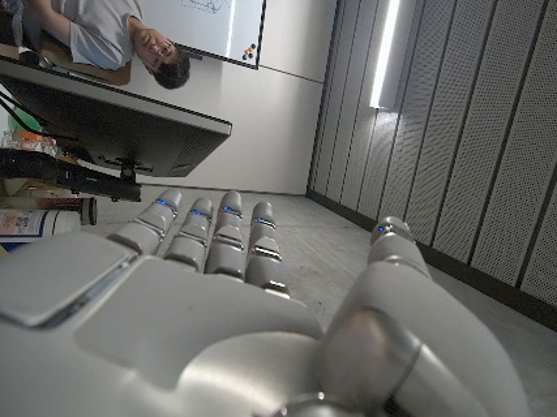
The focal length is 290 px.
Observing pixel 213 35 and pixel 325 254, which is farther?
pixel 213 35

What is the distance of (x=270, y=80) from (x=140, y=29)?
1015 mm

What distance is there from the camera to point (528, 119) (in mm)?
1094

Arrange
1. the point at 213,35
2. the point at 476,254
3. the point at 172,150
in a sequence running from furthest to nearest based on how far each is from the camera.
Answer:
the point at 213,35
the point at 476,254
the point at 172,150

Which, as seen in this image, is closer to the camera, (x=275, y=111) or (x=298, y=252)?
(x=298, y=252)

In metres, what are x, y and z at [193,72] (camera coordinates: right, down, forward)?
(-0.568, -0.849, 1.956)

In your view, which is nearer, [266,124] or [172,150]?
[172,150]

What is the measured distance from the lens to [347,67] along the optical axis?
208.3cm

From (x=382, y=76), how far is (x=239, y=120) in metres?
1.03

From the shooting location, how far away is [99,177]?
2.103 ft

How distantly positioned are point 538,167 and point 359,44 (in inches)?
53.15

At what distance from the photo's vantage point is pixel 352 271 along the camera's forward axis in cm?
122.0

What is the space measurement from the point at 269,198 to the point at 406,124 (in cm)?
108.0

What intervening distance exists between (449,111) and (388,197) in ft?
1.75

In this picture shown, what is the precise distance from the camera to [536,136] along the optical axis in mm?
1068

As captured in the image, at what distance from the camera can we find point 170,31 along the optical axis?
166.5cm

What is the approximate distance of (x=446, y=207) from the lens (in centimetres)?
138.4

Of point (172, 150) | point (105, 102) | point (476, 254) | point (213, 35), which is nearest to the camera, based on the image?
point (105, 102)

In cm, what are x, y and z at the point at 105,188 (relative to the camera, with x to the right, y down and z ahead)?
(-38.4, -4.2, 65.3)

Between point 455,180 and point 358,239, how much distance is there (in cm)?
57.6

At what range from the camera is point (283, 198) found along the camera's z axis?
2.33 metres

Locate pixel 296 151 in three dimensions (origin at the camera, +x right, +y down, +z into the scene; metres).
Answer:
(0.154, -0.436, 2.389)

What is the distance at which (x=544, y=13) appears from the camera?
105.6 centimetres
